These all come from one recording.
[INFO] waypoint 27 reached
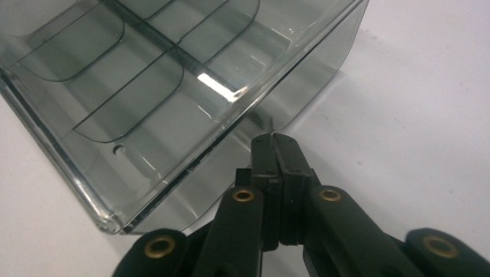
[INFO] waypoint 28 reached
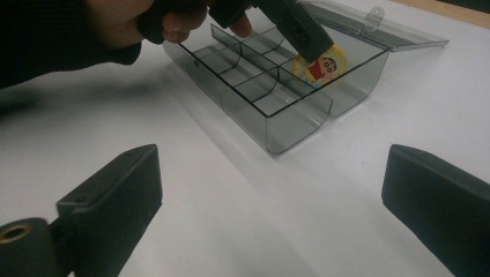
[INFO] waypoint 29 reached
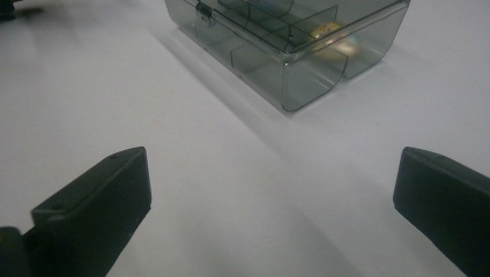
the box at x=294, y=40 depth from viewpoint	0.217 m.
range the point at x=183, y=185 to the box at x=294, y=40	0.155 m.
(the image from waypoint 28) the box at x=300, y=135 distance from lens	0.188 m.
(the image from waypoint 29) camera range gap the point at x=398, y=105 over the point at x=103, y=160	0.104 m.
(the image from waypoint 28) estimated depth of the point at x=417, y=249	0.136 m.
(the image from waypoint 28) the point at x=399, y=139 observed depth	0.188 m.
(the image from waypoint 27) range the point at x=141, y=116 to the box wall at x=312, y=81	0.091 m.
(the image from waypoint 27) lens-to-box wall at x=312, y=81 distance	0.114 m.
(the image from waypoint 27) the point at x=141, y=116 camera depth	0.137 m.
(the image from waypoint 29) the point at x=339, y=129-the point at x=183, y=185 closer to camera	The point at x=183, y=185.
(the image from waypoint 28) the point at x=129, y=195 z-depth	0.070 m.
